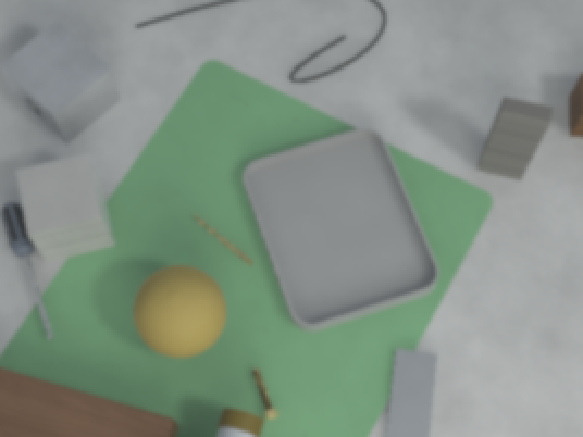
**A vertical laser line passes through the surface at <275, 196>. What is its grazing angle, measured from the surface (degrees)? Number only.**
90

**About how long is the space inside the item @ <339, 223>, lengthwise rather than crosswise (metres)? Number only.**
0.141

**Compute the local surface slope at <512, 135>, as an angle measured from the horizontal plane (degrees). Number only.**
90

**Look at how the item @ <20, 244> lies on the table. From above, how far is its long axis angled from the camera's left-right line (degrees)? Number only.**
69

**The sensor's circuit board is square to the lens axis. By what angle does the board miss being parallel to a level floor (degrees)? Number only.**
24

